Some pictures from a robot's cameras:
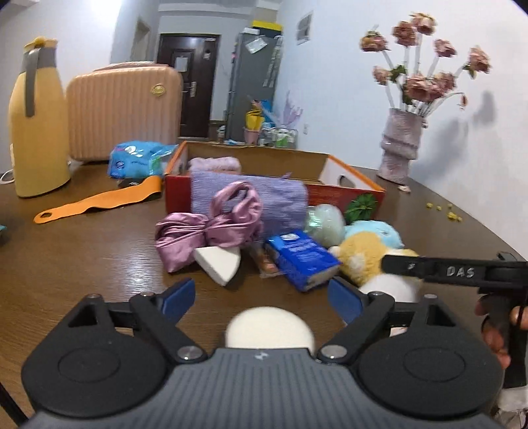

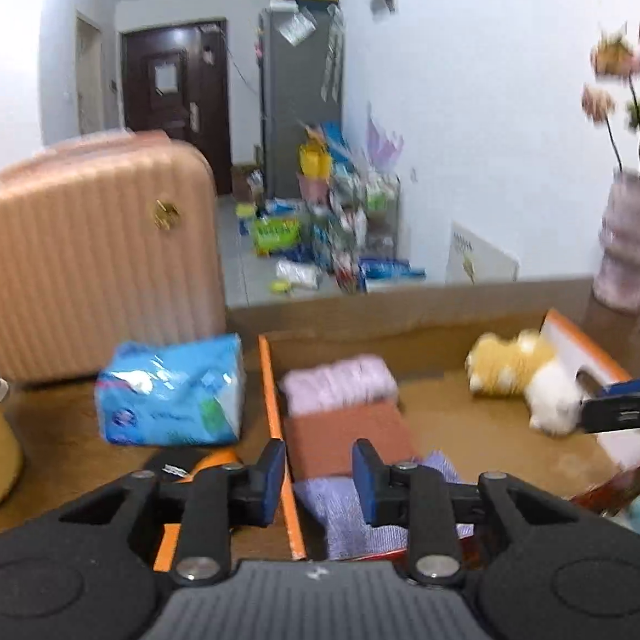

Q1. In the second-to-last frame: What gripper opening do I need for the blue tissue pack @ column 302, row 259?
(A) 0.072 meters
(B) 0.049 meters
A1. A

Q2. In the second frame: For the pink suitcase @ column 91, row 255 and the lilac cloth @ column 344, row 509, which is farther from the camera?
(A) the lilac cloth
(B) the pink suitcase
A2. B

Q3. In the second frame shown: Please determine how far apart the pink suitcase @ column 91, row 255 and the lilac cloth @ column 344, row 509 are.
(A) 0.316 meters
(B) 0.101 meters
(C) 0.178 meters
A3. A

